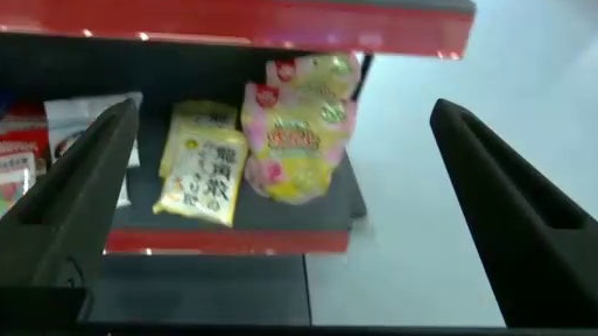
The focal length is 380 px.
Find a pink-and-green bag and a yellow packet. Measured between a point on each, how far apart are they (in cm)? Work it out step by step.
Pink-and-green bag: at (295, 133), depth ≈ 59.1 cm
Yellow packet: at (202, 179), depth ≈ 65.6 cm
Offset in the image plane ≈ 17.2 cm
Depth offset = 65.6 - 59.1 = 6.5 cm
Straight-line distance = √(offset in the image plane² + depth offset²) = √(17.2² + 6.5²) = 18.4 cm
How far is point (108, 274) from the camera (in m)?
0.953
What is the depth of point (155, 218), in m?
0.623
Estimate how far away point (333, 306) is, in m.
1.049
